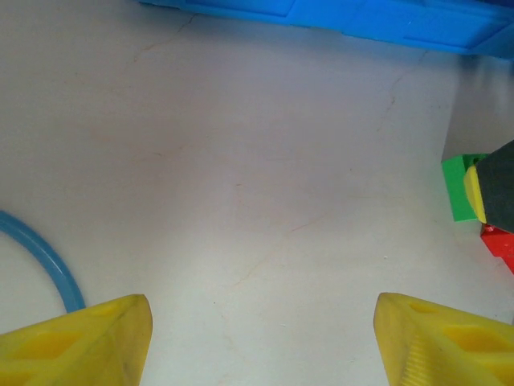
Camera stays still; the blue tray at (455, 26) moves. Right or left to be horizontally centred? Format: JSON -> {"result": "left"}
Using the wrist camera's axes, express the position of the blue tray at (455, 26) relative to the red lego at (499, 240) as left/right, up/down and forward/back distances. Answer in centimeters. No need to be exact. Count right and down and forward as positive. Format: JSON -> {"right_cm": -4, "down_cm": -15, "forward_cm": -1}
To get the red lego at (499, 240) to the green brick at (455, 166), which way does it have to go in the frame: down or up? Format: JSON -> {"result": "up"}
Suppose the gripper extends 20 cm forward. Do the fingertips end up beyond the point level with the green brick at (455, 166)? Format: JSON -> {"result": true}
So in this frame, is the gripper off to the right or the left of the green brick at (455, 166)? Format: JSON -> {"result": "left"}
